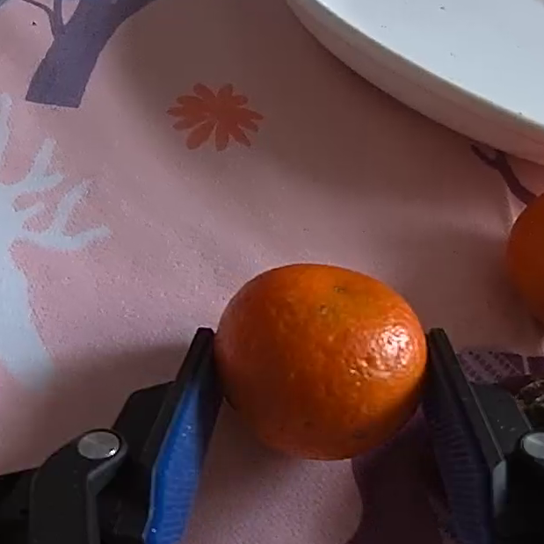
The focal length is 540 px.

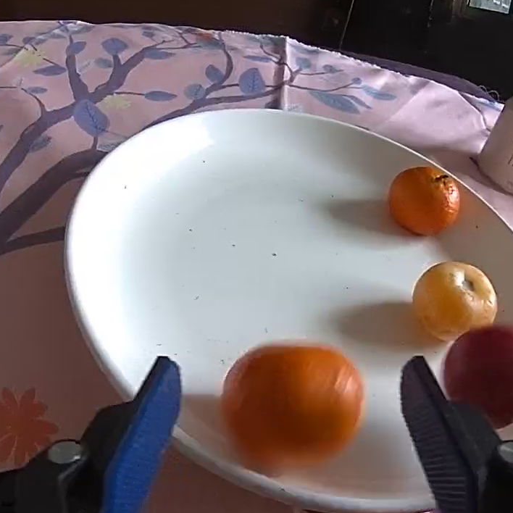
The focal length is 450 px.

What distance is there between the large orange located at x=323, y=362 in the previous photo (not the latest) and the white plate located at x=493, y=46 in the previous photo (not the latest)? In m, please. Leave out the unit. 0.211
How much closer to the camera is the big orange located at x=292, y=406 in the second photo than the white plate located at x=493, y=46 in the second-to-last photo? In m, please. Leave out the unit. 0.128
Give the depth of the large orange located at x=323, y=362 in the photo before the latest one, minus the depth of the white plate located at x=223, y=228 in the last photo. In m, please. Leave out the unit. -0.141
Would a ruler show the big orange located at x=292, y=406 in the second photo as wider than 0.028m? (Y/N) Y
